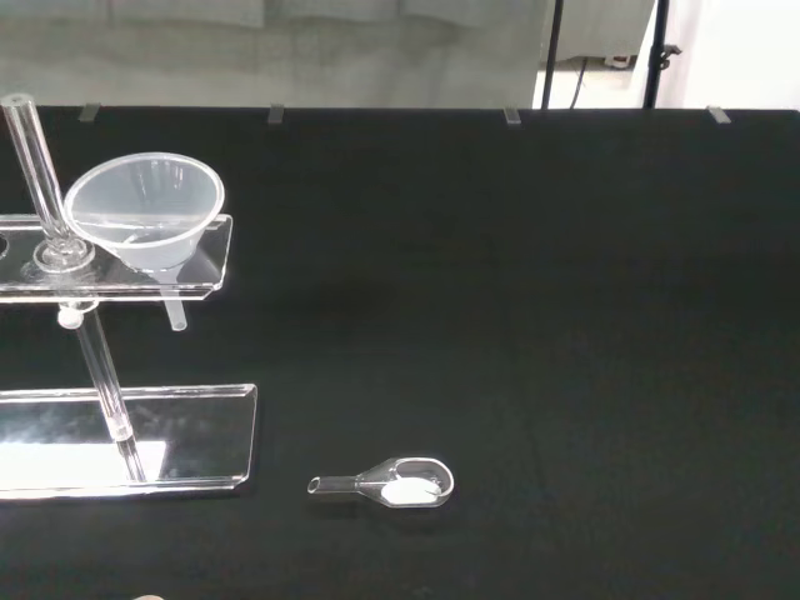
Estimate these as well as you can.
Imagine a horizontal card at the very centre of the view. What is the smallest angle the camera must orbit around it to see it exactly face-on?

Approximately 49 degrees

